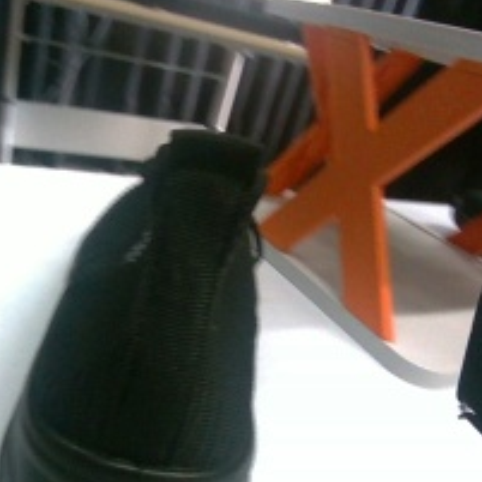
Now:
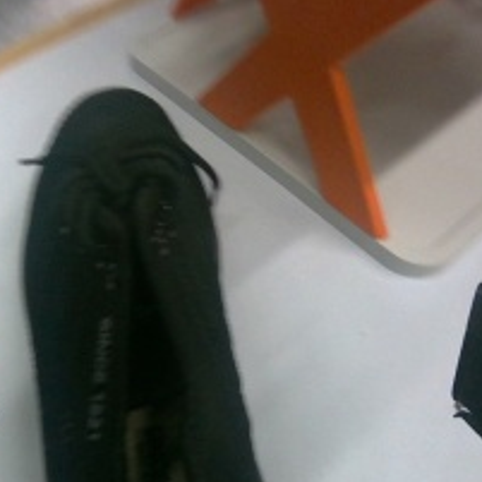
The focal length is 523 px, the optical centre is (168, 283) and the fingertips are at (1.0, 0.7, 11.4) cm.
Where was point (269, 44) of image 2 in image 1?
[331, 172]
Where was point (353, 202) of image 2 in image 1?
[370, 303]
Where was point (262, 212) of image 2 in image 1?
[288, 305]
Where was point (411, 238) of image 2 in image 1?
[413, 353]
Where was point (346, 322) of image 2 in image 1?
[344, 386]
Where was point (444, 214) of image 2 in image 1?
[442, 348]
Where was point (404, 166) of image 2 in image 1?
[413, 318]
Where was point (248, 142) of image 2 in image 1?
[290, 262]
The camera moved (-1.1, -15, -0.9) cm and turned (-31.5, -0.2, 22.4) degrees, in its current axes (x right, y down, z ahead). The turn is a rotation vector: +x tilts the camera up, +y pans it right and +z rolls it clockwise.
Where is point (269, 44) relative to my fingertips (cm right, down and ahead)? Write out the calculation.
Same point in image 1: (331, 172)
Lens distortion: small
Corrected for the turn = (331, 172) rotated by (31.5, 0.2, -22.4) degrees = (250, -295)
Parallax in y = -295 - 44 = -339 px
Pixels from centre = -295 - 283 = -578 px
Depth = (focal length * move down - pixels from centre * move ahead) / parallax = (523 * (-15) - (-578) * (-0.9)) / (-339) = (-7845 - 520.2) / (-339) = -8365.2 / (-339) = 24.7 cm
Right of the camera = (x - centre x) * depth / focal length = (269 - 168) * 24.7 / 523 = 4.8 cm
Down from the camera = (y - centre y) * depth / focal length = (44 - 283) * 24.7 / 523 = -11.3 cm
From the fingertips = (right, down, depth) - fingertips = (4.8, -11.3, 24.7) - (1.0, 0.7, 11.4) = (3.8, -12.0, 13.3) cm
Between the fingers? no
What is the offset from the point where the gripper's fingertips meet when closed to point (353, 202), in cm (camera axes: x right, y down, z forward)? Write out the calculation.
Same point in image 1: (370, 303)
Lens distortion: small
Corrected for the turn = (370, 303) rotated by (31.5, 0.2, -22.4) degrees = (338, -106)
Parallax in y = -106 - 202 = -308 px
Pixels from centre = -106 - 283 = -389 px
Depth = (focal length * move down - pixels from centre * move ahead) / parallax = (523 * (-15) - (-389) * (-0.9)) / (-308) = (-7845 - 350.1) / (-308) = -8195.1 / (-308) = 26.6 cm
Right of the camera = (x - centre x) * depth / focal length = (353 - 168) * 26.6 / 523 = 9.4 cm
Down from the camera = (y - centre y) * depth / focal length = (202 - 283) * 26.6 / 523 = -4.1 cm
From the fingertips = (right, down, depth) - fingertips = (9.4, -4.1, 26.6) - (1.0, 0.7, 11.4) = (8.4, -4.8, 15.2) cm
Between the fingers? no
